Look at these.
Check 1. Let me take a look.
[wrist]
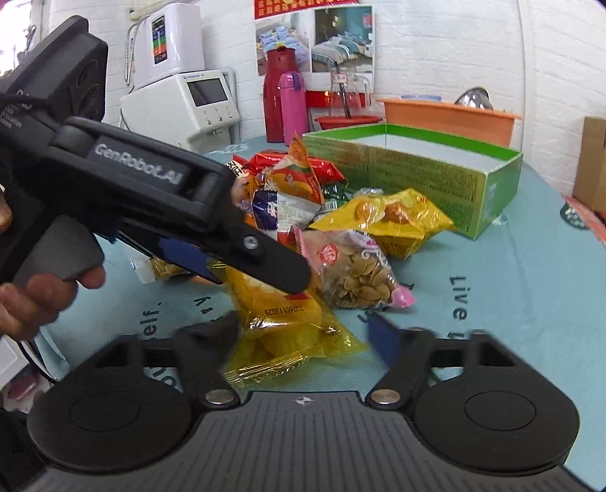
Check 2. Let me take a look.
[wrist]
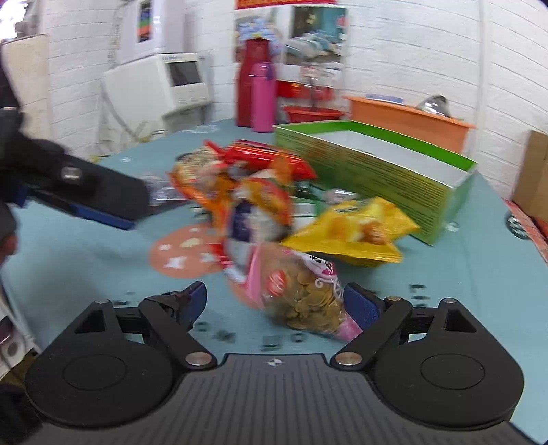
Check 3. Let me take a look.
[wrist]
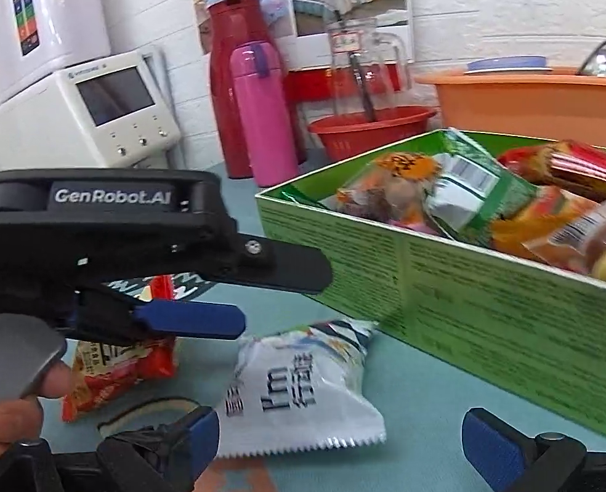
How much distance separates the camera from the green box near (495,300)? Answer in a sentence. The distance from the camera to the green box near (495,300) is 175 mm.
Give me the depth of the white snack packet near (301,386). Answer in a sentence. The camera is separated from the white snack packet near (301,386) by 177 mm.
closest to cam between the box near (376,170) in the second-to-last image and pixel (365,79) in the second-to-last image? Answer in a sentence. Looking at the box near (376,170) in the second-to-last image and pixel (365,79) in the second-to-last image, what sits nearer the lens is the box near (376,170) in the second-to-last image.
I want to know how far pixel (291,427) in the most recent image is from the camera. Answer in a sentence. Seen from the camera, pixel (291,427) in the most recent image lies at a depth of 171 mm.
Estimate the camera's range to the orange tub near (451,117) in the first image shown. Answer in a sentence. The scene depth at the orange tub near (451,117) in the first image shown is 451 mm.
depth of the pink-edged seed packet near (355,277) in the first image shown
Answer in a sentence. Seen from the camera, the pink-edged seed packet near (355,277) in the first image shown lies at a depth of 166 mm.
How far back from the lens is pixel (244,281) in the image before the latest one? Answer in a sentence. Seen from the camera, pixel (244,281) in the image before the latest one lies at a depth of 197 mm.
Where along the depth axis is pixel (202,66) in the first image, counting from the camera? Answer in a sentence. Pixel (202,66) in the first image sits 801 mm from the camera.
